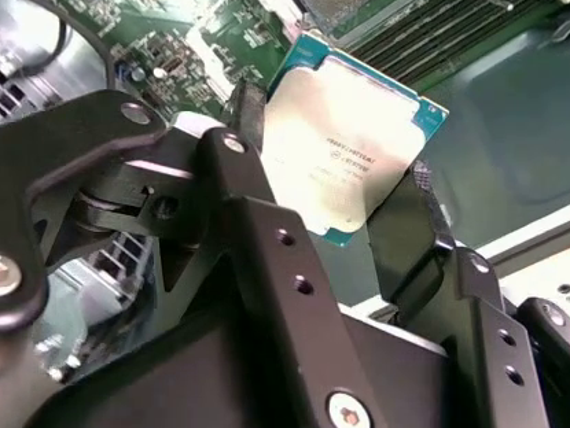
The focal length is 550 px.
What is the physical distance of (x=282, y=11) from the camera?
291 mm

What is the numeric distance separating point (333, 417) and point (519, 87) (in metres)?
0.261

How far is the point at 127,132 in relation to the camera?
0.322ft

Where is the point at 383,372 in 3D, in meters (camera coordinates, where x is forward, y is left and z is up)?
(0.082, -0.015, -0.023)

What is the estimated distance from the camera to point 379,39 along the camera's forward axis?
30.5 centimetres

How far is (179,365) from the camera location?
0.223 ft

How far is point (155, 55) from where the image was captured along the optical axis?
0.315 metres

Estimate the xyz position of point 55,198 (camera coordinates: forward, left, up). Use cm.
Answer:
(8.8, 3.7, 0.3)

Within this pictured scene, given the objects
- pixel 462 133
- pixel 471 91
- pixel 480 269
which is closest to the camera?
pixel 480 269

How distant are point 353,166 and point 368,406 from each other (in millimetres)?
90

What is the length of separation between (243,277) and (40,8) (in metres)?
0.299

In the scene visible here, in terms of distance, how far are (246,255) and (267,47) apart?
9.93 inches

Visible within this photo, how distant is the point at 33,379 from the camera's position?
0.065 m

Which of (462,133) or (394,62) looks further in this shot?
(394,62)

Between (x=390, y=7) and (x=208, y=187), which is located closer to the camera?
(x=208, y=187)

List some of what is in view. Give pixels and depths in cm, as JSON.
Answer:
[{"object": "cpu", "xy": [348, 147], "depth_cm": 14.5}]

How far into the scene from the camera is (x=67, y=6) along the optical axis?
0.300 m

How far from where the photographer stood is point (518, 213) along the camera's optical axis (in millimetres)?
215
